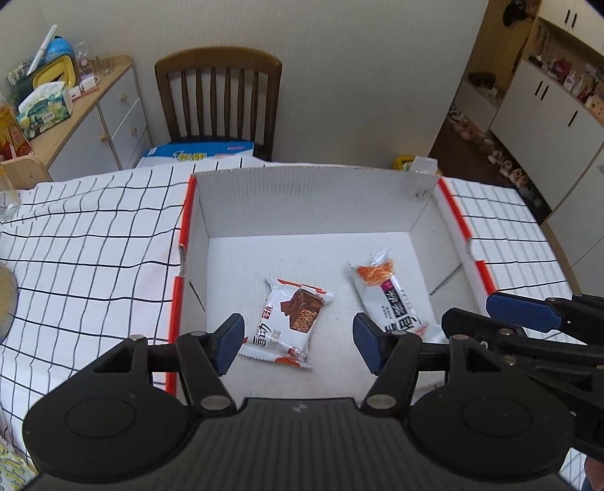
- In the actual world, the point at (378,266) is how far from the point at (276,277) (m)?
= 0.114
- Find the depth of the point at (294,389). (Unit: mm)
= 253
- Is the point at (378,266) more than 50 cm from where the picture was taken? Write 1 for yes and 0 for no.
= 0
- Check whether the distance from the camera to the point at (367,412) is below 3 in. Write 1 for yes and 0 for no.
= 1
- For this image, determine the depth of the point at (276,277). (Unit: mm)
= 320
